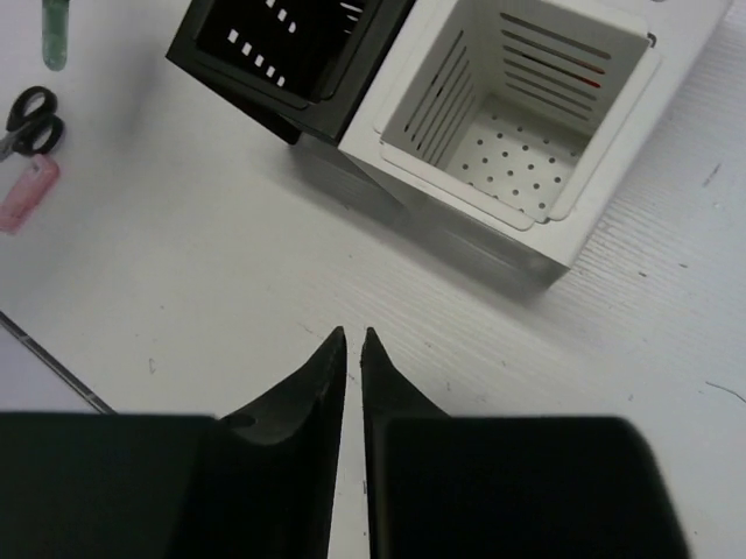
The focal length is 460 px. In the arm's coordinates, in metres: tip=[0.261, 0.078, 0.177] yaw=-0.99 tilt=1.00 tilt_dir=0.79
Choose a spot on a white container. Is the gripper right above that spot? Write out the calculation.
White container: pixel (511, 111)
Going straight down, the gripper lands at: (439, 329)
Gap right in the image ≈ 0.049 m
Gap up in the image ≈ 0.133 m
Image right, in the arm's axes = (cos(yaw), sin(yaw)) = (cos(-0.99), sin(-0.99)) = (0.549, -0.836)
Image up, in the arm's axes = (-sin(yaw), cos(yaw)) = (0.836, 0.549)
Move = gap right · image right + gap up · image up = 0.049 · (0.549, -0.836) + 0.133 · (0.836, 0.549) = (0.138, 0.032) m
Target = tip + move = (0.261, 0.078) + (0.138, 0.032) = (0.399, 0.110) m
Length of the move = √(0.138² + 0.032²) = 0.142 m
Lined up (within 0.02 m)? 0.142 ≥ 0.02, so no
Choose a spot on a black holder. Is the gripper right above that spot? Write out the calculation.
Black holder: pixel (296, 63)
Going straight down, the gripper lands at: (439, 329)
Gap right in the image ≈ -0.081 m
Gap up in the image ≈ 0.169 m
Image right, in the arm's axes = (cos(yaw), sin(yaw)) = (cos(-0.99), sin(-0.99)) = (0.549, -0.836)
Image up, in the arm's axes = (-sin(yaw), cos(yaw)) = (0.836, 0.549)
Move = gap right · image right + gap up · image up = -0.081 · (0.549, -0.836) + 0.169 · (0.836, 0.549) = (0.097, 0.160) m
Target = tip + move = (0.261, 0.078) + (0.097, 0.160) = (0.358, 0.238) m
Length of the move = √(0.097² + 0.160²) = 0.187 m
Lined up (within 0.02 m)? 0.187 ≥ 0.02, so no
